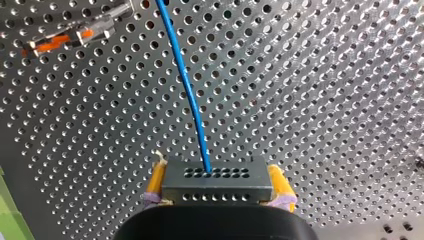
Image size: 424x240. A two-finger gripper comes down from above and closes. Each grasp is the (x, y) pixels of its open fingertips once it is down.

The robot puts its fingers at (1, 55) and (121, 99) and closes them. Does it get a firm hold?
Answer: No

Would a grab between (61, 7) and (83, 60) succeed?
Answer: Yes

